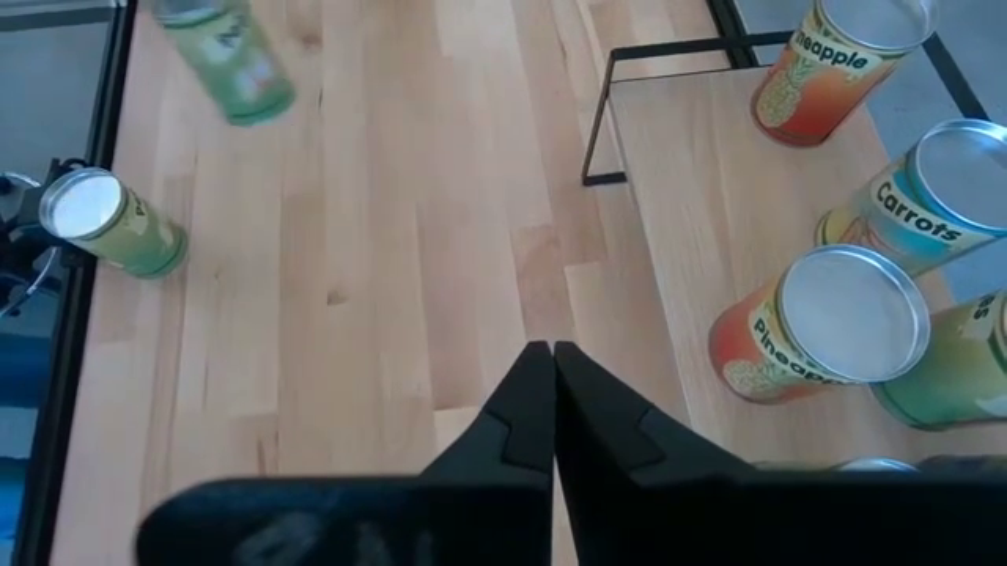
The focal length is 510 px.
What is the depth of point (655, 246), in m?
0.359
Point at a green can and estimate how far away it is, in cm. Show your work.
Location: (96, 214)
Edge pixels: (98, 256), (131, 191)
Size in the image = √((131 - 98)² + (256 - 191)²) = 73 px
Real size ≈ 6.5 cm
Depth = focal length × real size / size in the image = 510 × 6.5 / 73 = 45.4 cm
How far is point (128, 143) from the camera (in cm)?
57.2
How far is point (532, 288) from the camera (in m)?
0.504
